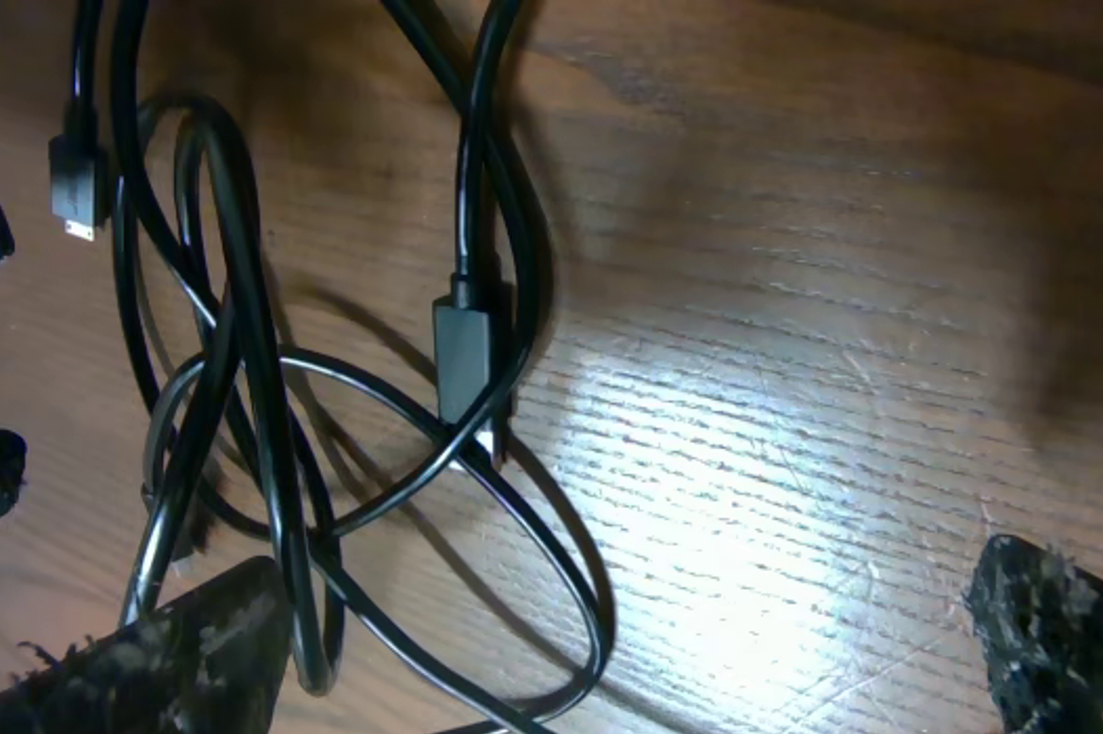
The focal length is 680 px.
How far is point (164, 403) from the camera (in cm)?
17.0
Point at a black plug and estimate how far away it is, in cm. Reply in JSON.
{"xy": [80, 177], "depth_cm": 16.1}
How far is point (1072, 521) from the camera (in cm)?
11.2
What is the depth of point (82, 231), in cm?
17.0
